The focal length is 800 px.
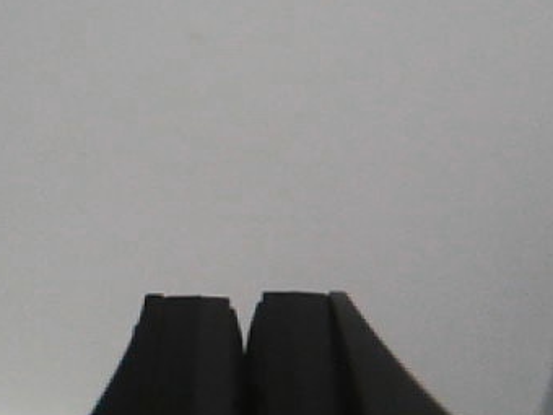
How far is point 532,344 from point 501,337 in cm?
3.1

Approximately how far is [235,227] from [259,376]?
737 millimetres

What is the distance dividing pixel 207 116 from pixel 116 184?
0.389 feet

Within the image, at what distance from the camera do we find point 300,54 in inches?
31.79

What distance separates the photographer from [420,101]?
80.9 centimetres

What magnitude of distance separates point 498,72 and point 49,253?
494 millimetres

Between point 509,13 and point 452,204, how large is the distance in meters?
0.197

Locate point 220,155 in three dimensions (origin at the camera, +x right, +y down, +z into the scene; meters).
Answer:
(-0.057, -0.053, 0.822)

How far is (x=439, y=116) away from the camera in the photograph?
2.658 feet

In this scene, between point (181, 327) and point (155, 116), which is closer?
point (181, 327)

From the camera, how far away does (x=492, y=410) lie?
0.844 meters

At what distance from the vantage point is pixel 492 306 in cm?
83.1

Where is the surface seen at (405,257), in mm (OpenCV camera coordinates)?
(131, 50, 828)

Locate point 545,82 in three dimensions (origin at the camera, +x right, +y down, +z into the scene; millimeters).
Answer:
(266, -125, 804)

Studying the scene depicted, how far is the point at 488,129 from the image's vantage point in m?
0.811

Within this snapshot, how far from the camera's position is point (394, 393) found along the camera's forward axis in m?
0.090

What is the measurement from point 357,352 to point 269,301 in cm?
1.8

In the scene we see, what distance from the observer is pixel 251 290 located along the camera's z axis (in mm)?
829

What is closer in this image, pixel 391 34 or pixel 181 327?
pixel 181 327

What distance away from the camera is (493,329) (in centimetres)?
83.4

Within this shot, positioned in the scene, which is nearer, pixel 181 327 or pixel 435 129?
pixel 181 327
